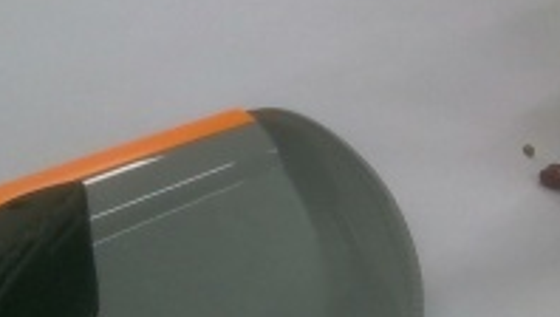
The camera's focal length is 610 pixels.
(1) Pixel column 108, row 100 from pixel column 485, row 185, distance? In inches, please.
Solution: 6.4 inches.
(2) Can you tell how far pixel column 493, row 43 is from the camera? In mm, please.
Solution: 337 millimetres.
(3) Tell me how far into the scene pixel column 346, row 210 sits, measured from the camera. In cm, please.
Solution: 20.6 centimetres.
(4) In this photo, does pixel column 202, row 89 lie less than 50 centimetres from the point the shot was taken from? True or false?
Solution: True.
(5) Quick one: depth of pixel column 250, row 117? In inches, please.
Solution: 9.9 inches.
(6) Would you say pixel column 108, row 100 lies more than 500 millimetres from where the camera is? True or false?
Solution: False.
